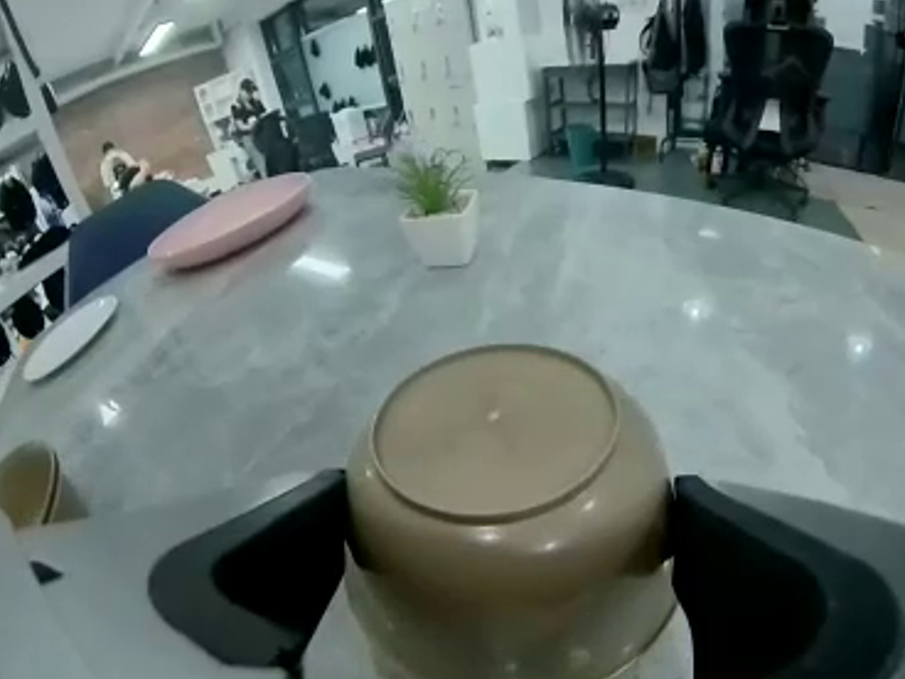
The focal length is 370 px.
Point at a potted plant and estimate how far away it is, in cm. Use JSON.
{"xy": [438, 220], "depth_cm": 26.0}
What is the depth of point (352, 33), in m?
3.85
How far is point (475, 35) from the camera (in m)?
2.73
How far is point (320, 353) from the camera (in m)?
0.23
